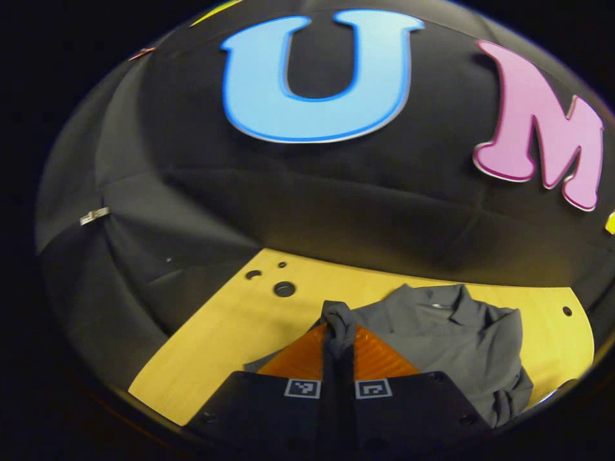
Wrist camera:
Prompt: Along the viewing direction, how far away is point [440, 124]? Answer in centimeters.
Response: 19.3 cm

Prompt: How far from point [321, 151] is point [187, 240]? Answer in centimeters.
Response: 46.9 cm

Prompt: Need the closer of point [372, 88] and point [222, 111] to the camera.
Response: point [372, 88]

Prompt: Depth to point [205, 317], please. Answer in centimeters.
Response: 34.9 cm

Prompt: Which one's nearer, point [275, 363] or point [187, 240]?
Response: point [275, 363]

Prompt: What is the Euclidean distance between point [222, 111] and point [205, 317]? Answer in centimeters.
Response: 44.3 cm

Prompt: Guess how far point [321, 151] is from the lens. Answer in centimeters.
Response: 28.6 cm

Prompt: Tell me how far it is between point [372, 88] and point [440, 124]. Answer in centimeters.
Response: 10.5 cm

